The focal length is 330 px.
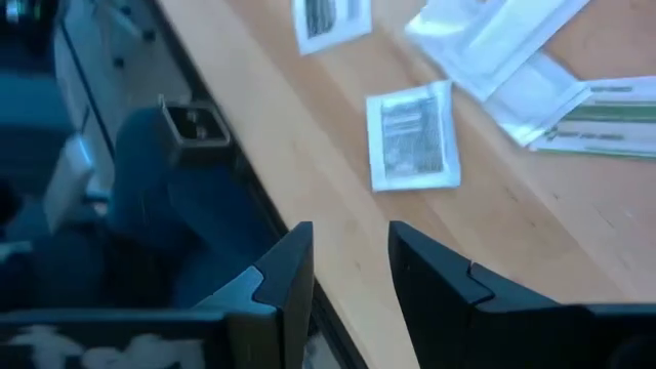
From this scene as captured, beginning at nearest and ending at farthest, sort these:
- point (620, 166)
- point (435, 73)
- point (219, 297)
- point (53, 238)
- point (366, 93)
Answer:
point (219, 297), point (620, 166), point (435, 73), point (366, 93), point (53, 238)

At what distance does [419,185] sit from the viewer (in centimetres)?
18.5

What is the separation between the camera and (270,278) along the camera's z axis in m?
0.068

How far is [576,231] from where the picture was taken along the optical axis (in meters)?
0.147

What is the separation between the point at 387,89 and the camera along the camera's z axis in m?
0.197

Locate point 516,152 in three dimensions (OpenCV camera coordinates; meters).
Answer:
(0.091, -0.014, 0.160)

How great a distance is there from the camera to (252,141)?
0.265 metres

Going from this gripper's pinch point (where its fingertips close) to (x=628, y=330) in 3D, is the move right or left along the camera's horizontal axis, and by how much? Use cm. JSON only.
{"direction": "right", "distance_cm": 2.1}

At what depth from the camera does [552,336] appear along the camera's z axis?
4.2 cm

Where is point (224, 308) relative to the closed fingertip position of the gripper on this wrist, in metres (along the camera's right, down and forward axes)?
(-0.028, 0.003, -0.053)

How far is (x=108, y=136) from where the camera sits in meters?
2.246

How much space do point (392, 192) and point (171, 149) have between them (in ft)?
0.514

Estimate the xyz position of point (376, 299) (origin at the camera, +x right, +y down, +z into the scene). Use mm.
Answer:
(31, 73, 206)

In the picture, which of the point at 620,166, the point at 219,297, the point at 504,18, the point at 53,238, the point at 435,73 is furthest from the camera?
the point at 53,238

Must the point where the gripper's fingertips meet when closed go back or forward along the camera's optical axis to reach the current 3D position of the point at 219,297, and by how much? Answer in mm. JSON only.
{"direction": "back", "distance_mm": 49}

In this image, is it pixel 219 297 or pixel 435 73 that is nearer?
pixel 219 297

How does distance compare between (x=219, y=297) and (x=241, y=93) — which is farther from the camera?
(x=241, y=93)

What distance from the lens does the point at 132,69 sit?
6.576 ft

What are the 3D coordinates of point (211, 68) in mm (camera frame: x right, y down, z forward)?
(-100, -99, 292)

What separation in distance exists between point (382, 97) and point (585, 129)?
10.0cm

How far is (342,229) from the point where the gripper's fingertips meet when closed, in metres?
0.110

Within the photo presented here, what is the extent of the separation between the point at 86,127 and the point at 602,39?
3017 mm

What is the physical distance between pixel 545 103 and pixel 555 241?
2.50 inches

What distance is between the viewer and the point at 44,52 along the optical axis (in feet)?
1.809

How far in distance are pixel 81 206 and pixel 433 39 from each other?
772 millimetres

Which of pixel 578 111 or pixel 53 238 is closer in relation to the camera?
pixel 578 111
